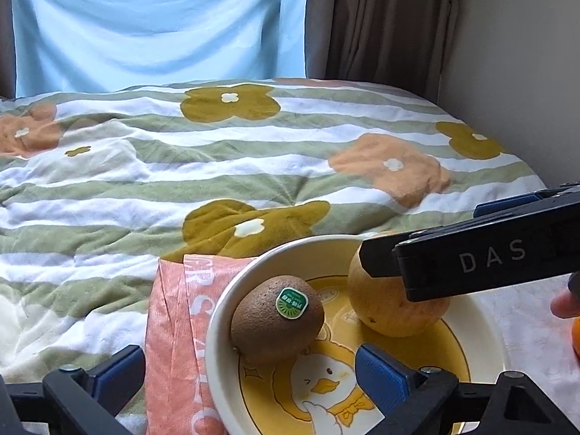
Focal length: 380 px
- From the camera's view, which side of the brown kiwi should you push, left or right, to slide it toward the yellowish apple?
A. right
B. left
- B
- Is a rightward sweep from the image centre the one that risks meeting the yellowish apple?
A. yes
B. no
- A
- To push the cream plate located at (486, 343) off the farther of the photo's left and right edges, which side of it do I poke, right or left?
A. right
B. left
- A
